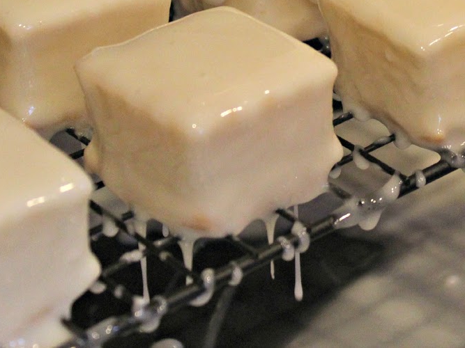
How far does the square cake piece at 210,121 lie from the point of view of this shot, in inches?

about 16.2 inches

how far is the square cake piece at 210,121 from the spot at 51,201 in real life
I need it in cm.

about 3.8 centimetres

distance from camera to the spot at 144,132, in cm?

about 41.9 centimetres

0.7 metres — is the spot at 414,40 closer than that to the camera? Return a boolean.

true

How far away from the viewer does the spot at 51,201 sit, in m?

about 0.400 metres

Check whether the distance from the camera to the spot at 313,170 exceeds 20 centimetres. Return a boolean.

true

